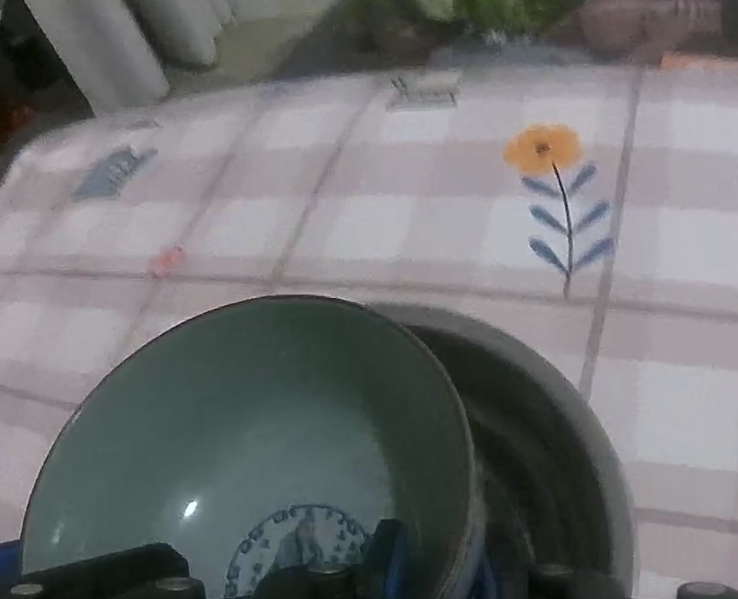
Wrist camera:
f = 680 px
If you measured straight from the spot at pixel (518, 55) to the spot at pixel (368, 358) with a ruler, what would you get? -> 0.367 meters
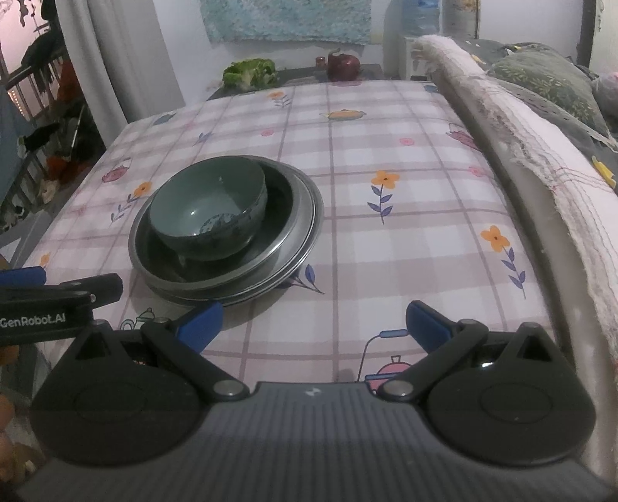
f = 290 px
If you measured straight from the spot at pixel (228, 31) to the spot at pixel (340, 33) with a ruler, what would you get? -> 0.851 meters
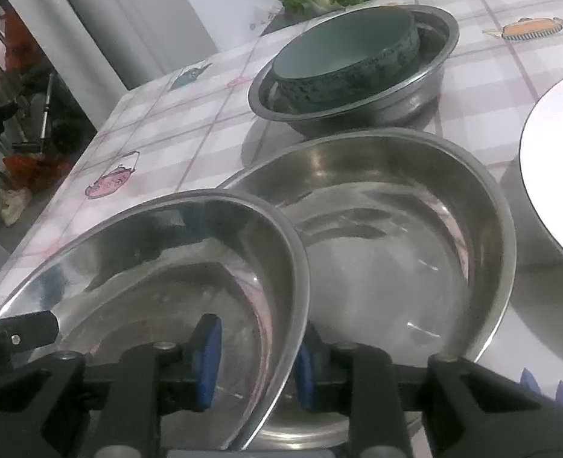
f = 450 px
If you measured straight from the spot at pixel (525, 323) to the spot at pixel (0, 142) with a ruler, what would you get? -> 2.752 meters
